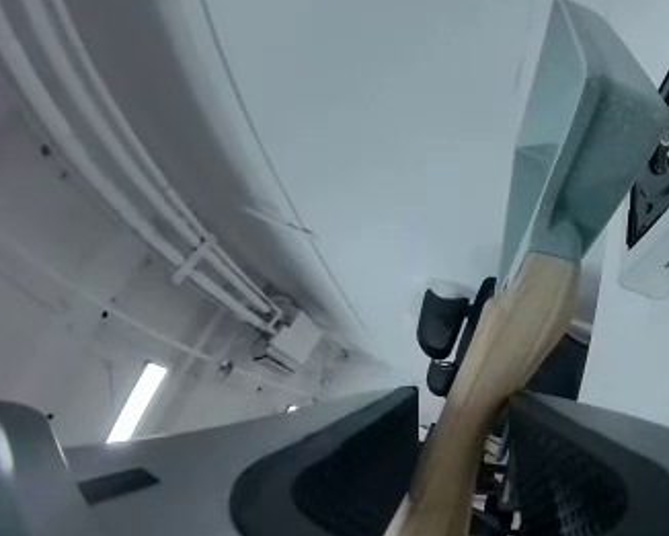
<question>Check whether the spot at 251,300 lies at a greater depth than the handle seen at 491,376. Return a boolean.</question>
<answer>True</answer>
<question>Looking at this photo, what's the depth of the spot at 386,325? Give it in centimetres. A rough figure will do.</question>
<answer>The camera is 304 centimetres from the spot at 386,325.</answer>
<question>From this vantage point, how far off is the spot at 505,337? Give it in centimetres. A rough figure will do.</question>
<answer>Maybe 10 centimetres.</answer>
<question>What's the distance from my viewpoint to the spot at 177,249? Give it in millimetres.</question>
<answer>The spot at 177,249 sits about 2229 millimetres away.</answer>
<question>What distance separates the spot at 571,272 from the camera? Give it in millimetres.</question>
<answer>83 millimetres.</answer>
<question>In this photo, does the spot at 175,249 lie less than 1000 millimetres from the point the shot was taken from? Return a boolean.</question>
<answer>False</answer>
